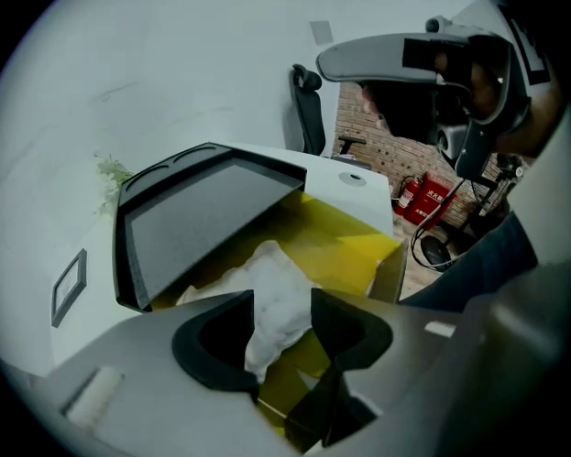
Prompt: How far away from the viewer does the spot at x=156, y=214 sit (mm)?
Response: About 125 millimetres

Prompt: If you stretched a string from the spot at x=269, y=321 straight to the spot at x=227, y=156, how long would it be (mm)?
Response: About 244 millimetres

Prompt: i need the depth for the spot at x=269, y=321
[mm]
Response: About 107 millimetres

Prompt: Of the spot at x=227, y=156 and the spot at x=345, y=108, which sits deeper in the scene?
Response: The spot at x=345, y=108

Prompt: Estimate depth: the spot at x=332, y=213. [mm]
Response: About 163 millimetres

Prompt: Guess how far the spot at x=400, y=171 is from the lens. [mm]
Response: About 1103 millimetres

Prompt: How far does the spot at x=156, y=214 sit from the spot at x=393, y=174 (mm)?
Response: About 1722 millimetres

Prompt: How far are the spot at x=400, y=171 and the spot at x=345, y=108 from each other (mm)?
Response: About 831 millimetres

